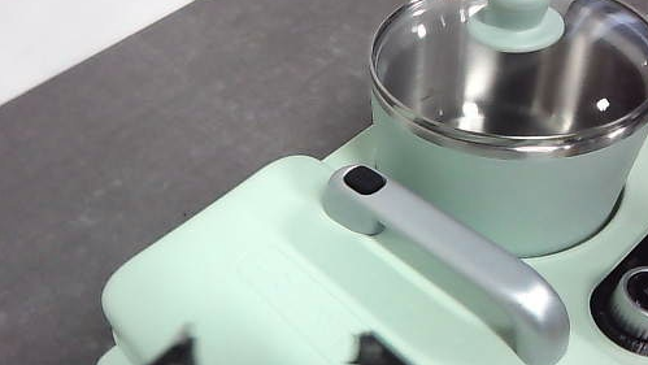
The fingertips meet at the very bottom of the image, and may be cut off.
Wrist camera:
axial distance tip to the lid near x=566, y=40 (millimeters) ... 246
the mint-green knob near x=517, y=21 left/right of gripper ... right
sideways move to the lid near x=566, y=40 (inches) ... right 6
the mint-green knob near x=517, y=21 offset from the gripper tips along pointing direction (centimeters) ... 22
